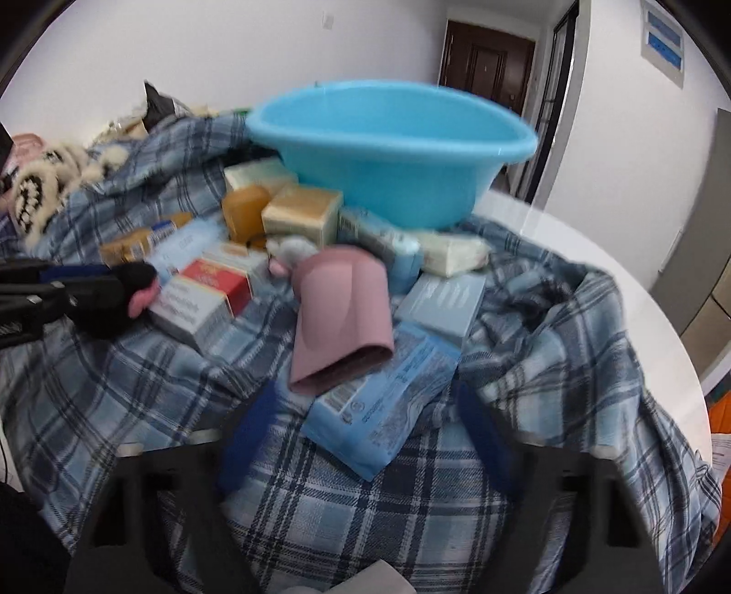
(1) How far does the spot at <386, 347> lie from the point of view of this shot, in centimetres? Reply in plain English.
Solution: The depth of the spot at <386, 347> is 12.5 cm.
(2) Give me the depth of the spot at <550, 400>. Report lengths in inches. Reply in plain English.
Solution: The distance from the camera to the spot at <550, 400> is 4.7 in.
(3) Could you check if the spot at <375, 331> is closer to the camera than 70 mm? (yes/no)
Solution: no
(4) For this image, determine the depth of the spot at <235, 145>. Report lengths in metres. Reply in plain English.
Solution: Relative to the camera, the spot at <235, 145> sits at a depth of 0.275 m.
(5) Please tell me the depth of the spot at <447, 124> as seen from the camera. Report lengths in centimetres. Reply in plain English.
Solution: Along the camera's viewing axis, the spot at <447, 124> is 33.0 cm out.
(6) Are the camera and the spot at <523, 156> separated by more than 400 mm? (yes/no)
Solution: no
